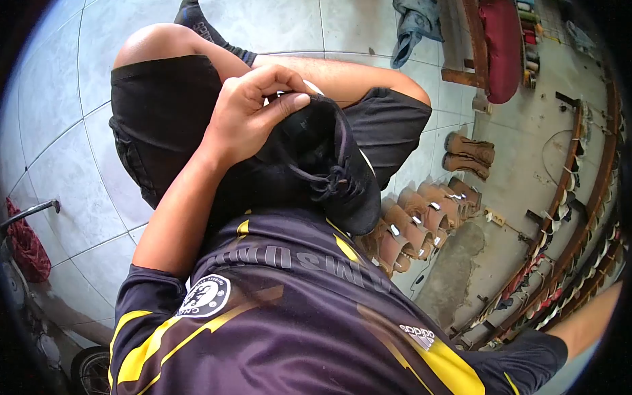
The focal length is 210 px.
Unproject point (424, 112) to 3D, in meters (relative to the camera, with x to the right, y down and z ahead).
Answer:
(0.205, -0.160, 0.333)

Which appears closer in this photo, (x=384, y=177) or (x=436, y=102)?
(x=384, y=177)

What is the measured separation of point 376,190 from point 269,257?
0.22 m

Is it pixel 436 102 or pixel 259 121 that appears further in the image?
pixel 436 102

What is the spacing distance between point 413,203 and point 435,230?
0.15 metres

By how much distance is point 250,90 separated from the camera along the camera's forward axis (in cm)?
17.4

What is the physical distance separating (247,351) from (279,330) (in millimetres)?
31

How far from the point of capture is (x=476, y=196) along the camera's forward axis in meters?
1.01

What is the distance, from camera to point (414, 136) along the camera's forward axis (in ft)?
1.21

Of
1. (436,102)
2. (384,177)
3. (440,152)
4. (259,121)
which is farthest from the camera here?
(440,152)

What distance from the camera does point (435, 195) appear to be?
0.87 metres

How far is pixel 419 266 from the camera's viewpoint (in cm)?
160.3

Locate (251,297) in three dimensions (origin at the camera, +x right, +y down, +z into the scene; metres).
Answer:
(-0.053, 0.082, 0.152)

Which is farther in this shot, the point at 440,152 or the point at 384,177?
the point at 440,152

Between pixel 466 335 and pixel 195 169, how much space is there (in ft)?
9.84

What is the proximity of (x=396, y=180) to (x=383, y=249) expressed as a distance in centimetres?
32.1

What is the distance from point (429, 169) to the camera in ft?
3.11

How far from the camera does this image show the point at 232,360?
10.6cm

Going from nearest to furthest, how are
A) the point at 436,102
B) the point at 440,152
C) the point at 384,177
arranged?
the point at 384,177, the point at 436,102, the point at 440,152

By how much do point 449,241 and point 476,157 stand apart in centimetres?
110.5

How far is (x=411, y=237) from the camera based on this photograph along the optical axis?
0.68 m

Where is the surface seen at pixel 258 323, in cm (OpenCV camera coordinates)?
(-4.0, 8.8, 12.3)

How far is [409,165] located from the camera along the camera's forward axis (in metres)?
0.82
